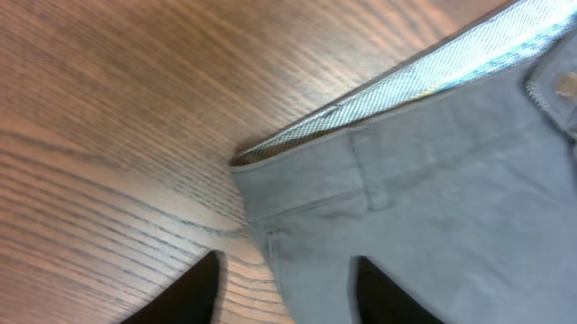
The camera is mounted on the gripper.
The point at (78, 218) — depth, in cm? 16.7cm
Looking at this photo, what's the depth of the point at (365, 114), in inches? 6.6in
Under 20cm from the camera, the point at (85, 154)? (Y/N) Y
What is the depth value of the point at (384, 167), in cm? 17.7cm
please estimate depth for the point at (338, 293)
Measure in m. 0.198m
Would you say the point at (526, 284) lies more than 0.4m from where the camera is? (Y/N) N
